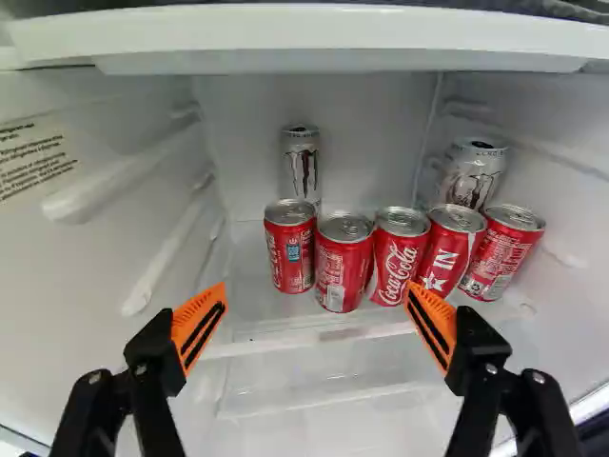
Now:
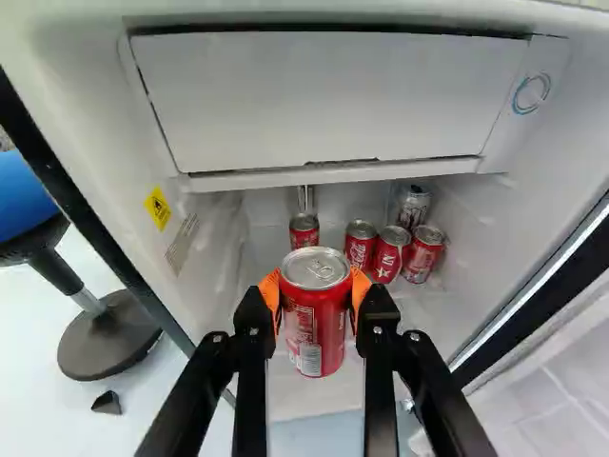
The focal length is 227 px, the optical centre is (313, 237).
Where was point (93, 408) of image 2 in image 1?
out of view
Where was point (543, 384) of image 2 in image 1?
out of view
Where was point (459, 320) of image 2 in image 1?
[565, 362]
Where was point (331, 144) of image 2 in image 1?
out of view
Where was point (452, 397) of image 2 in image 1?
on the gripper
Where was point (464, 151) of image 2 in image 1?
out of view
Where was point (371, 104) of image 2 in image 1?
out of view
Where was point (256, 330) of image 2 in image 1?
on the gripper
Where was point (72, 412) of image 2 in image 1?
out of view
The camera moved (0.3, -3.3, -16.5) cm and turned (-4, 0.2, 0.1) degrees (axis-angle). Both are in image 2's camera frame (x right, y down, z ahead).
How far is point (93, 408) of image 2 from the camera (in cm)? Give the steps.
Match in image 1: out of view, so can't triangulate
Estimated depth ≈ 58.1 cm
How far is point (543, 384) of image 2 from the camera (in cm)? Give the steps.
Match in image 1: out of view, so can't triangulate
Estimated depth ≈ 22.2 cm
